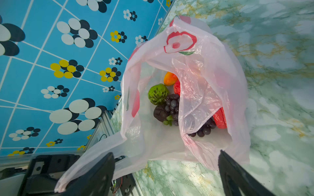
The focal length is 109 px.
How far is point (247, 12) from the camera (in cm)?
30.8
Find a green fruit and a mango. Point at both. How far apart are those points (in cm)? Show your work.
Green fruit: pixel (158, 94), depth ≈ 34.9 cm
Mango: pixel (169, 78), depth ≈ 36.0 cm
Gap across the image ≈ 6.1 cm
Depth gap = 36.0 − 34.9 = 1.1 cm
Distance = √(gap across the image² + depth gap²) = √(6.1² + 1.1²) = 6.2 cm
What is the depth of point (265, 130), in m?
0.23
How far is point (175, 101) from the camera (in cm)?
30.5
